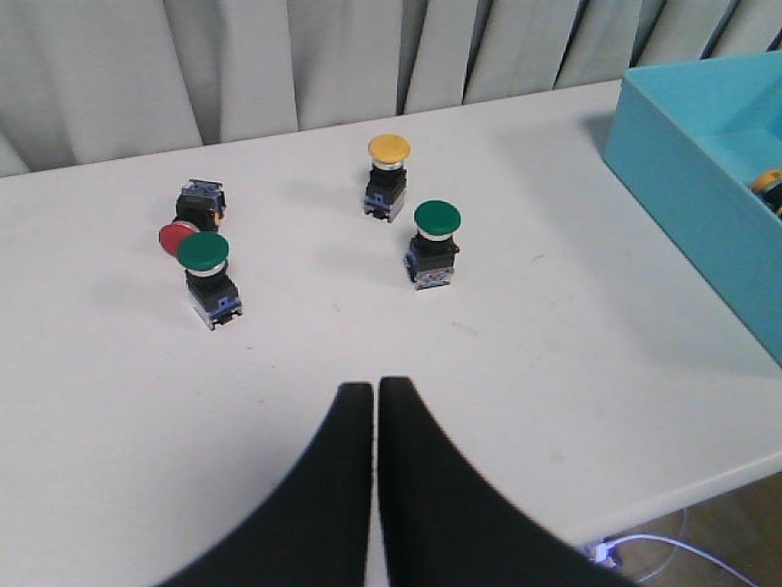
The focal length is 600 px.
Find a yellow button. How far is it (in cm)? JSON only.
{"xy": [389, 149], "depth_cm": 52.9}
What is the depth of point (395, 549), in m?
0.084
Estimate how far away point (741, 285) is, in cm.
50.5
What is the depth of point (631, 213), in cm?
60.3
